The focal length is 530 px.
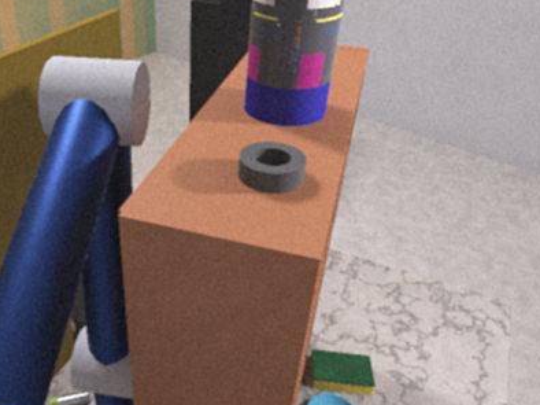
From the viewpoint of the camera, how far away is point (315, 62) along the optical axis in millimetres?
531

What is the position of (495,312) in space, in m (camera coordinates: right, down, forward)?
(0.488, 0.245, 1.281)

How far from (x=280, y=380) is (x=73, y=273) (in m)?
0.210

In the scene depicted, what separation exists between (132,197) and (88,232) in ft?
0.359

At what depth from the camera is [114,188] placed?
2.063ft

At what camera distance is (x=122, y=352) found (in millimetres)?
754

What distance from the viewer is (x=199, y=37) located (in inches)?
75.66

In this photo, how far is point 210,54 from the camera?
1.939 meters

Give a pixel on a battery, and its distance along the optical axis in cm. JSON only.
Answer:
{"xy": [69, 400], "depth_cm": 91.4}

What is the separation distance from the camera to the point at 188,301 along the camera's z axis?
0.432 m

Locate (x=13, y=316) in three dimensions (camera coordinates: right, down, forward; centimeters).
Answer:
(-21.9, 9.7, 42.0)

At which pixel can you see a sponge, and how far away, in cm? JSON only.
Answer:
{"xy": [341, 372], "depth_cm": 104.1}

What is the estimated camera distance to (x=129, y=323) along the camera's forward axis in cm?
46.4

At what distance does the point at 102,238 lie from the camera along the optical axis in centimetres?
65.3
